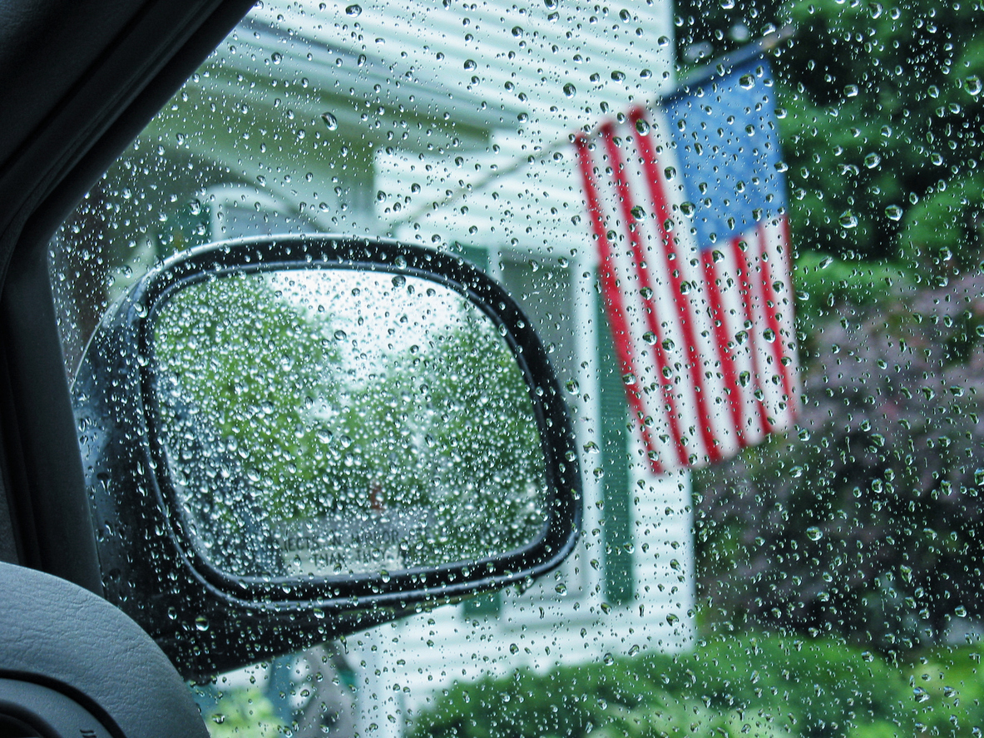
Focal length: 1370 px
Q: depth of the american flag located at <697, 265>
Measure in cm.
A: approx. 488.6 cm
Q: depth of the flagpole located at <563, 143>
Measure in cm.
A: approx. 486.1 cm
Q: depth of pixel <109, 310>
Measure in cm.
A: approx. 406.8 cm
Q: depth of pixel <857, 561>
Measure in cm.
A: approx. 495.3 cm
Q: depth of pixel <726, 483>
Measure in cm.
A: approx. 507.7 cm
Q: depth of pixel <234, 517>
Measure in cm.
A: approx. 419.4 cm
